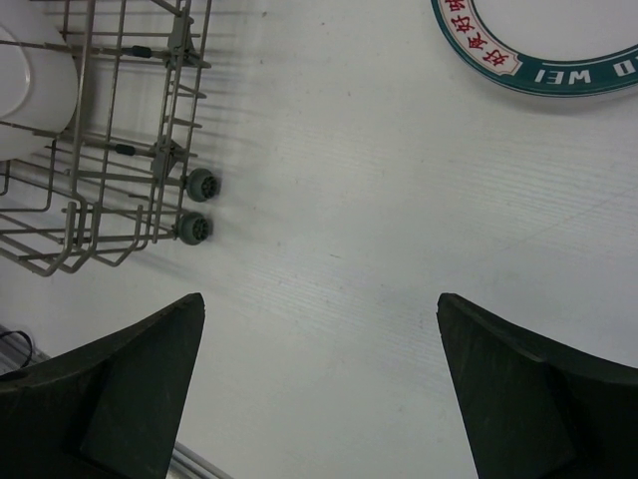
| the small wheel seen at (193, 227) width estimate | 33mm |
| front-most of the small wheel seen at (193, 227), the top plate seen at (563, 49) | The top plate |
